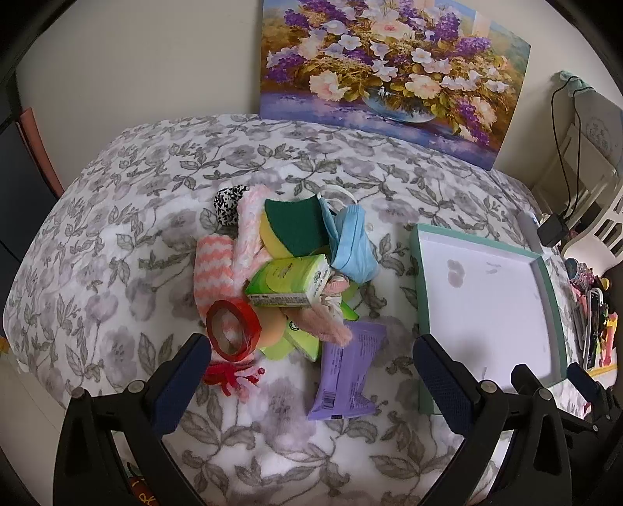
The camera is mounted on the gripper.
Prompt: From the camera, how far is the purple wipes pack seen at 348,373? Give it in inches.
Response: 7.4 inches

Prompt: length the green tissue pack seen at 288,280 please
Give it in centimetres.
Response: 7.4 centimetres

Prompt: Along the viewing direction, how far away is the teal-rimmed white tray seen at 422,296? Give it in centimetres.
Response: 24.5 centimetres

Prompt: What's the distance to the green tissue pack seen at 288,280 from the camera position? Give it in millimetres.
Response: 193 millimetres

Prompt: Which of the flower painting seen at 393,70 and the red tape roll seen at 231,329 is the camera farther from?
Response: the flower painting

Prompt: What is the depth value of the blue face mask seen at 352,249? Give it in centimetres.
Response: 22.0 centimetres

